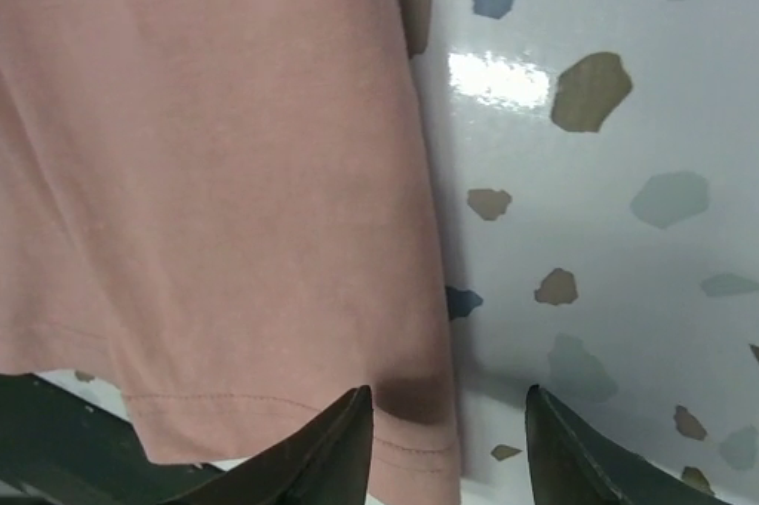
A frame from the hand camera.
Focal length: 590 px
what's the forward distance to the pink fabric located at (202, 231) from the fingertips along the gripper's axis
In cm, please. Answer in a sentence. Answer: The fingertips would draw level with the pink fabric located at (202, 231) after a forward move of 3.3 cm.
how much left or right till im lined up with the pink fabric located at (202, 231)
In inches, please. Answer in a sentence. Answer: The left/right gap between the gripper fingers and the pink fabric located at (202, 231) measures 2.5 in to the left.
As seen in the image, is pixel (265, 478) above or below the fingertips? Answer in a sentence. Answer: Pixel (265, 478) appears below the fingertips in the image.
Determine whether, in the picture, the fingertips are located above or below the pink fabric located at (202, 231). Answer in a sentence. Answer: The fingertips appear below the pink fabric located at (202, 231) in the picture.
